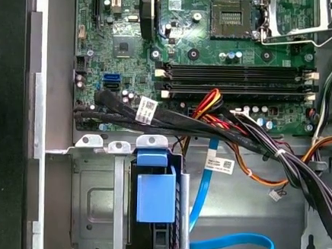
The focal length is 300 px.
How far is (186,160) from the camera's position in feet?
1.05

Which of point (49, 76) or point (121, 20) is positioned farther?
point (121, 20)

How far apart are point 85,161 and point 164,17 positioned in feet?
0.56

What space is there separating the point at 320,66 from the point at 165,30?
16.9 cm

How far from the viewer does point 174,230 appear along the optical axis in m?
0.17

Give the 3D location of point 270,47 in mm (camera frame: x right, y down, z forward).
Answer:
(107, -78, 321)

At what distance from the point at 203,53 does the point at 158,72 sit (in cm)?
5.6

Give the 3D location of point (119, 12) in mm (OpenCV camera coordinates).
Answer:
(-48, -113, 311)

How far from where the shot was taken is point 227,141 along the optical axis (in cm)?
25.4

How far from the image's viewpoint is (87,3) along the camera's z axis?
31.2 cm

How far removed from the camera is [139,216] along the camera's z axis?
16.0 cm

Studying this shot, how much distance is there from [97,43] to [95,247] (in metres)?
0.21

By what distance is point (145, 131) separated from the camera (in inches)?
9.76

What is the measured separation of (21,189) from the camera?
0.14 metres

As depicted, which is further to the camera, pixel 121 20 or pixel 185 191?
pixel 121 20

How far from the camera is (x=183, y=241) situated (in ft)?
0.56

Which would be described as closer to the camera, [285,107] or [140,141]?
[140,141]
